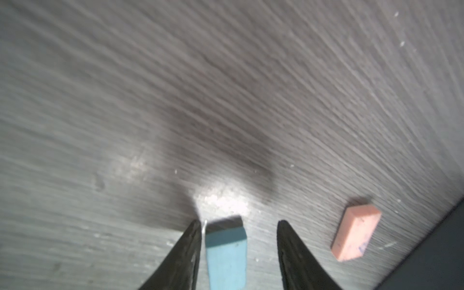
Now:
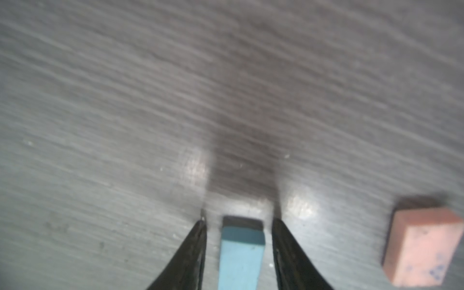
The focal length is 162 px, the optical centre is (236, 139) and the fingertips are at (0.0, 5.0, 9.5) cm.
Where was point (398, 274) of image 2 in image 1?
[343, 252]
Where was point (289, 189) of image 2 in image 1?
[287, 192]
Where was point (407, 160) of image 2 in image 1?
[359, 173]
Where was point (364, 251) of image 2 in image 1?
[323, 239]
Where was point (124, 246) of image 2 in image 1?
[94, 263]
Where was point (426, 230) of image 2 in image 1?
[363, 219]
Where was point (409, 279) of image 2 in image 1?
[348, 254]
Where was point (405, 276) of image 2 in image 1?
[346, 253]
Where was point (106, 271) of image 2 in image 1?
out of view
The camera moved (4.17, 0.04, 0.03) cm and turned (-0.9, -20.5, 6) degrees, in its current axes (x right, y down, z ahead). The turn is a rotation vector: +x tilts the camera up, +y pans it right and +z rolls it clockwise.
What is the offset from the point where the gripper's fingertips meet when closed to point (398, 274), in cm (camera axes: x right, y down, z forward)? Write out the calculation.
In image 1: (343, 252)
Lens distortion: small
Corrected for the turn = (343, 252) rotated by (0.9, 20.5, -6) degrees = (475, 276)
Parallax in x = 475 − 398 = 77 px
Pixels from centre = 475 − 236 = 239 px
Depth = (focal length × move right − pixels from centre × move ahead) / parallax = (162 × 4.17 − 239 × 0.03) / 77 = (675.54 − 7.17) / 77 = 668.37 / 77 = 8.7 cm
Right of the camera ≈ 8.7 cm
Down from the camera ≈ 6.8 cm
Offset = (right, down, depth) − fingertips = (8.7, 6.8, 8.7) − (0.0, 5.0, 9.5) = (8.7, 1.8, -0.8) cm
Is that point where the fingertips would close? no
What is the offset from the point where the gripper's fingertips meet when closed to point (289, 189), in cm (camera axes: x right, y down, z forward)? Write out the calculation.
In image 1: (287, 192)
Lens distortion: small
Corrected for the turn = (287, 192) rotated by (0.9, 20.5, -6) degrees = (369, 190)
Parallax in x = 369 − 289 = 80 px
Pixels from centre = 369 − 236 = 133 px
Depth = (focal length × move right − pixels from centre × move ahead) / parallax = (162 × 4.17 − 133 × 0.03) / 80 = (675.54 − 3.99) / 80 = 671.55 / 80 = 8.4 cm
Right of the camera ≈ 2.8 cm
Down from the camera ≈ 2.4 cm
Offset = (right, down, depth) − fingertips = (2.8, 2.4, 8.4) − (0.0, 5.0, 9.5) = (2.8, -2.6, -1.1) cm
Is that point where the fingertips would close? no
